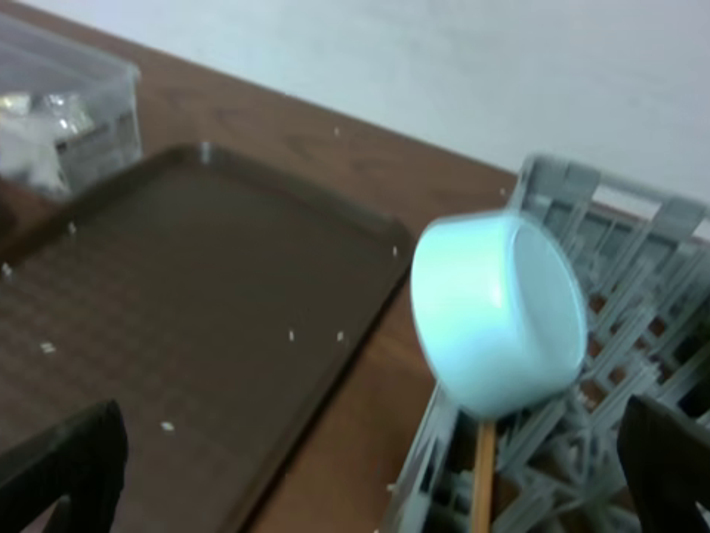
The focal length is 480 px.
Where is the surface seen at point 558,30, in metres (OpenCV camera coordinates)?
(0.216, -0.250, 0.495)

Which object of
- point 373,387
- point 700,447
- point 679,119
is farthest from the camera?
point 679,119

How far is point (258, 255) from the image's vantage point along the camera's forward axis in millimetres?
449

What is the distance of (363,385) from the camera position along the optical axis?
0.365m

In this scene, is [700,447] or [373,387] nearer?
[700,447]

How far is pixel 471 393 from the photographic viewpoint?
0.798 feet

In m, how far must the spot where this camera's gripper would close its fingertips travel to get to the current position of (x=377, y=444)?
0.255

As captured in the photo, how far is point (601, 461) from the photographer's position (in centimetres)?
32.1

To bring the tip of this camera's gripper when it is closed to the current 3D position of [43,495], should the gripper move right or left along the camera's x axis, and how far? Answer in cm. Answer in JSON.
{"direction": "left", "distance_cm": 4.8}

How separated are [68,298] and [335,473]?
252 mm

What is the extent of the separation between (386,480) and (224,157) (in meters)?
0.385

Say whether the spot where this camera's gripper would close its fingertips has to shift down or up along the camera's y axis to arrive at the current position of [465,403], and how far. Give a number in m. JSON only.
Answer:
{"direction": "down", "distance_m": 0.037}

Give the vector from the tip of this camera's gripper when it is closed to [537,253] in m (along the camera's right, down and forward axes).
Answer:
(0.096, -0.041, 0.163)

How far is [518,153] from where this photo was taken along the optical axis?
0.594 m

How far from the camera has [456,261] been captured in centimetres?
24.5

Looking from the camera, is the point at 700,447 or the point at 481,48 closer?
the point at 700,447

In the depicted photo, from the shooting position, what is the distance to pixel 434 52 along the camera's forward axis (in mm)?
566

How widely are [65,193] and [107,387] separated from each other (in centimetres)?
22.7

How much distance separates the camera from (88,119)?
0.448m

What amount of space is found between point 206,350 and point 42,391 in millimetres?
108

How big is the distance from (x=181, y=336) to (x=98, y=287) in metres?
0.088

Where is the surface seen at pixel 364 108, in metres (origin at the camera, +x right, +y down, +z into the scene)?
(0.014, -0.215, 0.653)

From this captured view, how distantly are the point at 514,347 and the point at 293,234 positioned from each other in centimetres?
29.4

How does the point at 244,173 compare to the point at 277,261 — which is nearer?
the point at 277,261

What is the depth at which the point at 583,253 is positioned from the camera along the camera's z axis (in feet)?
1.558

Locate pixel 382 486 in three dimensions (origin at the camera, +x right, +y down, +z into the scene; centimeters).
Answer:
(1.8, 14.4, 31.4)

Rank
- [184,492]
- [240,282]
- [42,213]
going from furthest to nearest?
[42,213] → [240,282] → [184,492]
